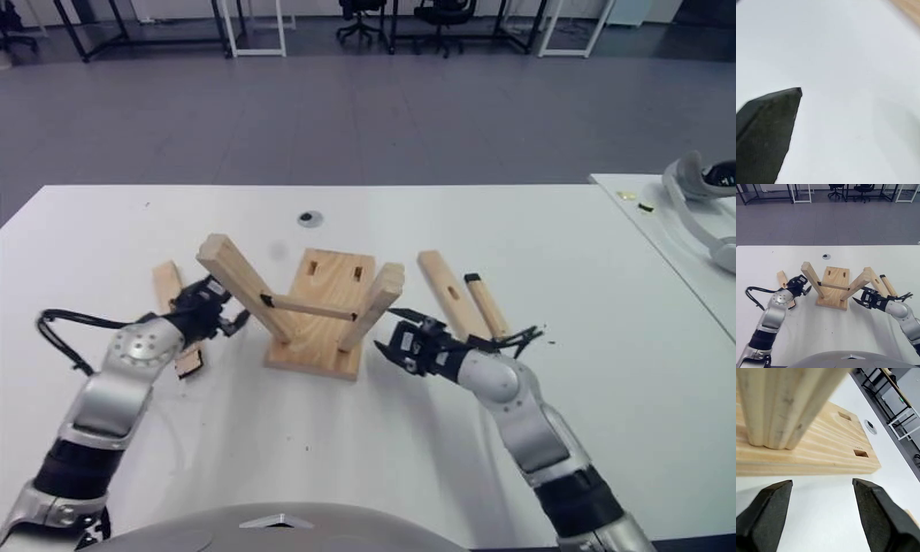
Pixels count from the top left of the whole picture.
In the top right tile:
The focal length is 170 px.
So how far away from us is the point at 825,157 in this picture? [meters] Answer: 0.143 meters
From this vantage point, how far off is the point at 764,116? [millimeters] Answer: 69 millimeters
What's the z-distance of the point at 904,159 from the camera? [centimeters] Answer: 11.2 centimeters
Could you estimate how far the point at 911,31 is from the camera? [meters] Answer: 0.146 meters
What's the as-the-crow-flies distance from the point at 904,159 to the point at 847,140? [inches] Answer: 1.8 inches
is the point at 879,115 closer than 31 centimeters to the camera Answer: yes
